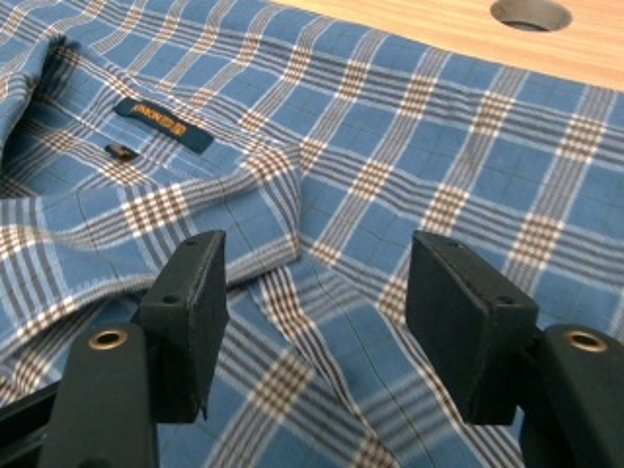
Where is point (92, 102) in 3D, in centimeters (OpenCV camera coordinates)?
(-10.8, -6.5, 20.0)

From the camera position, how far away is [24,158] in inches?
7.33

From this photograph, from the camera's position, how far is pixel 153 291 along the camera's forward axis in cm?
7.4

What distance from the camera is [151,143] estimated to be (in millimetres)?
184

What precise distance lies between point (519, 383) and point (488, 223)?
0.10 meters

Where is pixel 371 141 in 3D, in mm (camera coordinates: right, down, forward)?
(25, -40, 187)

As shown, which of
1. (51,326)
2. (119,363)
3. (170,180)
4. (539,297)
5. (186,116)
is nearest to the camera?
(119,363)

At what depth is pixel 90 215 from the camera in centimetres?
13.1

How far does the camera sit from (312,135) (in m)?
0.20

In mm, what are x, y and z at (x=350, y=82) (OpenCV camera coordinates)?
(18, -72, 202)

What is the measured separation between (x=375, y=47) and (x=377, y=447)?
0.17 meters

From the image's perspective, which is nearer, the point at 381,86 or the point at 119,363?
the point at 119,363

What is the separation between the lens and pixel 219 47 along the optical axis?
234mm

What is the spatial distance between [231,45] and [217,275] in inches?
7.23

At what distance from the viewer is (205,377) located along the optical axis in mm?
77

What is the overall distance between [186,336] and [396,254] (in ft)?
0.34

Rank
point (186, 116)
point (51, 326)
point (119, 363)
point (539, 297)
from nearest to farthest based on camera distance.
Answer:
point (119, 363) < point (51, 326) < point (539, 297) < point (186, 116)

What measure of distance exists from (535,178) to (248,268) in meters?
0.11

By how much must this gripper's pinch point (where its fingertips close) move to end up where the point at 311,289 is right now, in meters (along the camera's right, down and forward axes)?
(-0.001, 0.013, 0.040)

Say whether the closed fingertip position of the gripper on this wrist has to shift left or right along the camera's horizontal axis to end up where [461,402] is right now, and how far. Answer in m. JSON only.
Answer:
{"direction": "right", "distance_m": 0.027}

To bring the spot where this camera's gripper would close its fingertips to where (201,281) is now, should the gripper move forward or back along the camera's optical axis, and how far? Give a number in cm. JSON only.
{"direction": "back", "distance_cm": 3.5}

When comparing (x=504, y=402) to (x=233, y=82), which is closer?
(x=504, y=402)

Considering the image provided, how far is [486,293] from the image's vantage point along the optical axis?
0.245 feet

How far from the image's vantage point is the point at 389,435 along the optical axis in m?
0.12

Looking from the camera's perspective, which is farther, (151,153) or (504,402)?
(151,153)

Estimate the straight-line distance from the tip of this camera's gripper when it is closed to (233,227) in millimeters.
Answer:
43

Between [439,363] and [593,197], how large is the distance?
0.10 metres
